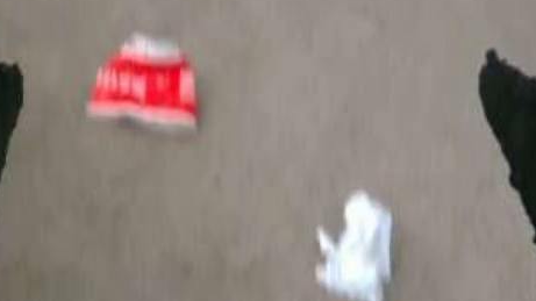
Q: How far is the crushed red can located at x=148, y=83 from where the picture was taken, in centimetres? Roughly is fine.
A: ~86 centimetres
